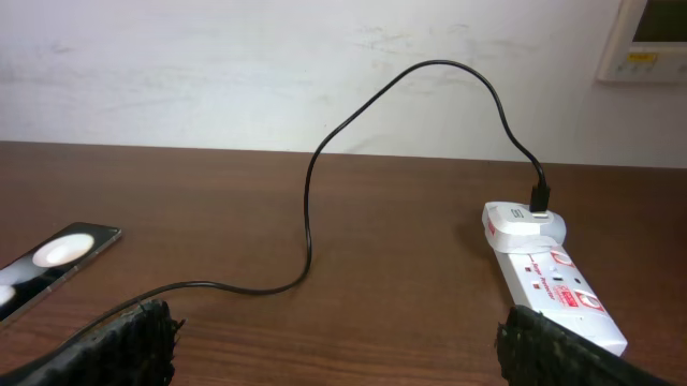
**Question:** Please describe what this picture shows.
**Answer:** A black cable rises from a white plug adapter on a white power strip and curves across a brown wooden surface against a pale wall, with a dark glossy device at the left and dark gripper fingers at the lower edge.

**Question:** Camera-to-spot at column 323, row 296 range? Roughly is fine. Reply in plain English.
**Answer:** I'd say 0.33m.

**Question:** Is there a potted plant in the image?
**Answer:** No, there is no potted plant in the image.

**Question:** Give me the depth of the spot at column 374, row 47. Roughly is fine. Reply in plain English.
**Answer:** Approximately 0.54m.

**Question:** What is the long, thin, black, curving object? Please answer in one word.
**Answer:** Cable

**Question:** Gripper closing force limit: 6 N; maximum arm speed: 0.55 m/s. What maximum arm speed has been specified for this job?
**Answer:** 0.55 m/s

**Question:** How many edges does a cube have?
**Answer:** Twelve edges

